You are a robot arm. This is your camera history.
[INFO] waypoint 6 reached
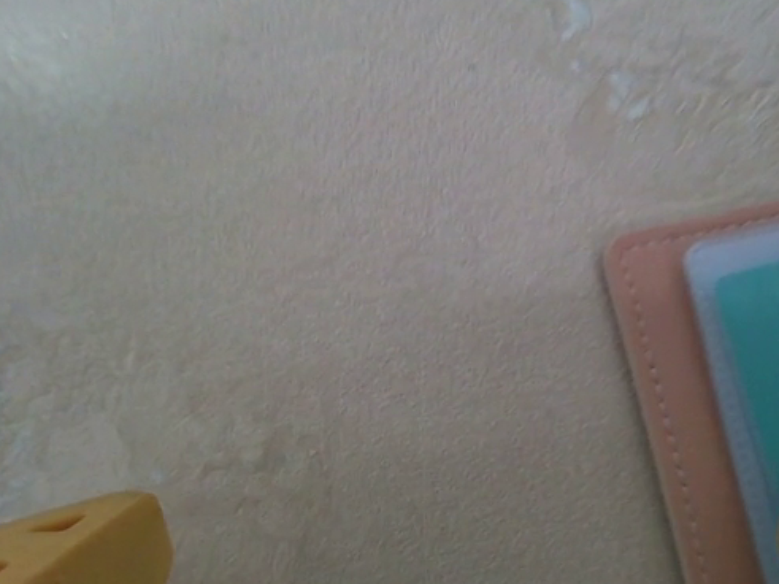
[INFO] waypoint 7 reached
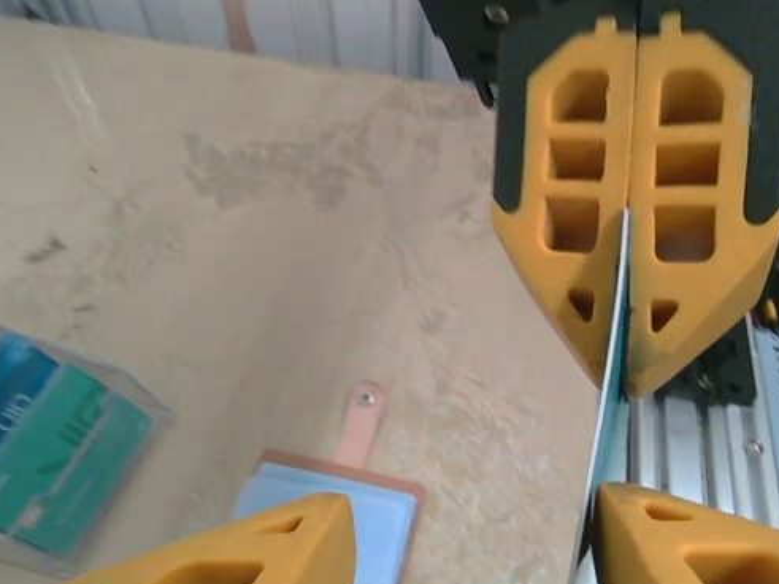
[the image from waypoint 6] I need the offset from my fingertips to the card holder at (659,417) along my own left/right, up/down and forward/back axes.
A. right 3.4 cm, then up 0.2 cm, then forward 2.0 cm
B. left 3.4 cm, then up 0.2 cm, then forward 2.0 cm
A.
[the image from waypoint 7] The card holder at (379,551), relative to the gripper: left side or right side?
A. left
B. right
A.
